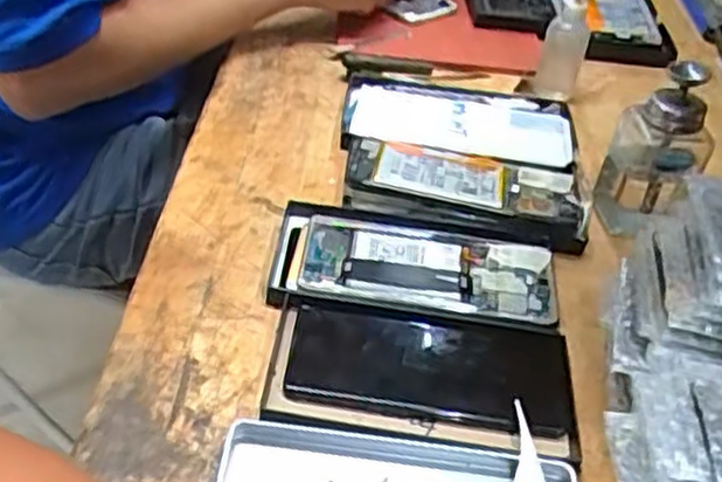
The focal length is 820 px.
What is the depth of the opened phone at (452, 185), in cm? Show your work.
Edges: (346, 167), (587, 208)
True size across the view ≈ 18.2 cm
Apparent size = √((587 - 346)² + (208 - 167)²) = 244 px
Distance from the camera = focal length × true size / apparent size = 820 × 18.2 / 244 = 61.2 cm
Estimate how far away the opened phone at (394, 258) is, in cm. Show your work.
Edges: (273, 254), (555, 280)
True size across the view ≈ 18.7 cm
Apparent size = √((555 - 273)² + (280 - 254)²) = 283 px
Distance from the camera = focal length × true size / apparent size = 820 × 18.7 / 283 = 54.2 cm
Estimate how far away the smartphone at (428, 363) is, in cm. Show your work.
Edges: (289, 350), (571, 390)
True size across the view ≈ 16.9 cm
Apparent size = √((571 - 289)² + (390 - 350)²) = 285 px
Distance from the camera = focal length × true size / apparent size = 820 × 16.9 / 285 = 48.6 cm
